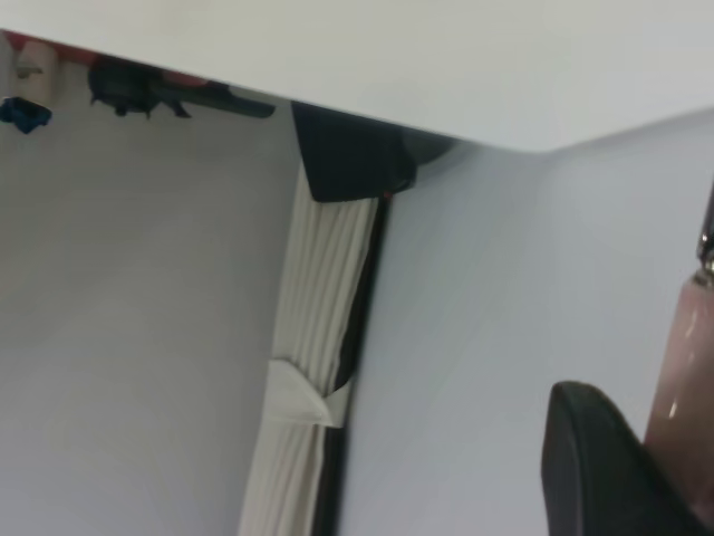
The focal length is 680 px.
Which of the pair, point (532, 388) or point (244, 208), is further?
point (244, 208)

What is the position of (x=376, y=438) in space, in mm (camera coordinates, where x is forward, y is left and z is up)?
(989, -17, -234)

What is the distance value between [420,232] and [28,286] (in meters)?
0.781

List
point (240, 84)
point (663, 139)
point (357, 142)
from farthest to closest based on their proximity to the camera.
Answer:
point (357, 142), point (240, 84), point (663, 139)

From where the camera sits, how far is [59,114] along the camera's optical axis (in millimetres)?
1334

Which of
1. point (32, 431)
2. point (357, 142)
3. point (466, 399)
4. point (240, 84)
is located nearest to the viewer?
point (240, 84)

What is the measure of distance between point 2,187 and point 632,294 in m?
1.197

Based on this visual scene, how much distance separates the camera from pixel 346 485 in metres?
1.095

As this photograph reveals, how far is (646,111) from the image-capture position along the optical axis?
0.482 meters

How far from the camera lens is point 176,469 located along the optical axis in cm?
132.1

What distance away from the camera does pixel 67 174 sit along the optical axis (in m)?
1.325

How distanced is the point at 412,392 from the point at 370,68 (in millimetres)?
499

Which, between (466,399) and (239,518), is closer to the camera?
(466,399)

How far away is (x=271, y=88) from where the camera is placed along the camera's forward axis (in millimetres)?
572

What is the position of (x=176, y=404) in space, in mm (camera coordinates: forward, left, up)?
(1329, 363, -249)

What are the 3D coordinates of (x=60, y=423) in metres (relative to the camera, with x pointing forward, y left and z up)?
(1.282, 0.564, -0.274)

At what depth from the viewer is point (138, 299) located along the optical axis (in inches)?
52.33

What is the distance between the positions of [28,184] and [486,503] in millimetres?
1074

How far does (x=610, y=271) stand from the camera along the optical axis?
1.724 feet

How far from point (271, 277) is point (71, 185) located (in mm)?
417

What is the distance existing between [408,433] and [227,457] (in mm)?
597

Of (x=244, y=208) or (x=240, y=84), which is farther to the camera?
(x=244, y=208)

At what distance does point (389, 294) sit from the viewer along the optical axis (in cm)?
105.8
